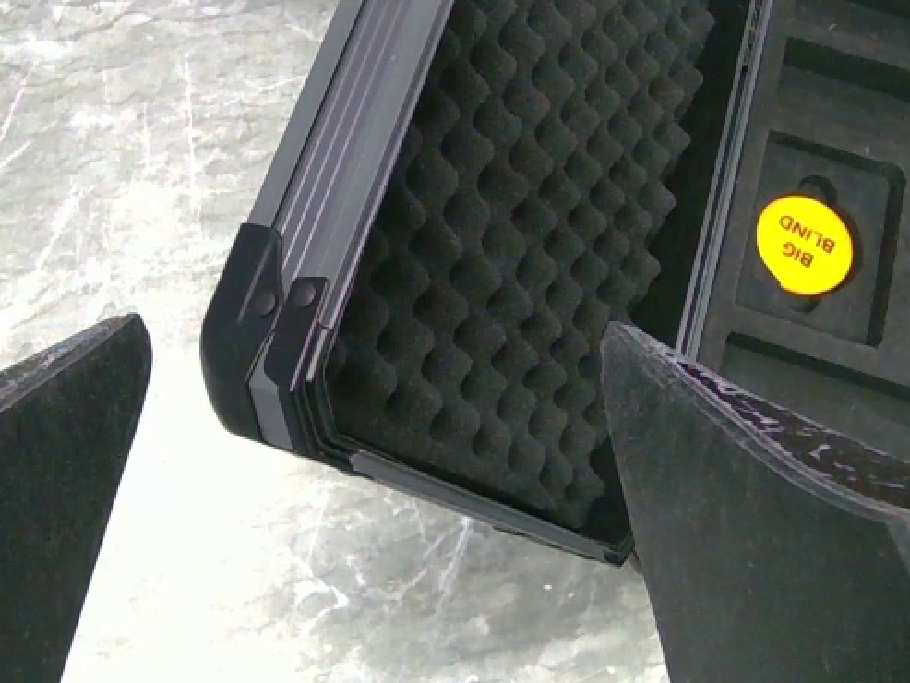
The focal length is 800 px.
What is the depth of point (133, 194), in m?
0.40
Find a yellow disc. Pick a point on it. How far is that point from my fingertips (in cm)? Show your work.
Where the fingertips would meet: pixel (371, 339), depth ≈ 14.9 cm
Yellow disc: pixel (800, 231), depth ≈ 37.9 cm
Ahead = object depth - fingertip depth = 37.9 - 14.9 = 23.0 cm
Right of the fingertips ≈ 19.6 cm
Down from the fingertips ≈ -2.4 cm
Distance = √(ahead² + right² + down²) = √(23.0² + 19.6² + (-2.4)²) = 30.3 cm
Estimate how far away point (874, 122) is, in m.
0.40
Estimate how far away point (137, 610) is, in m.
0.35
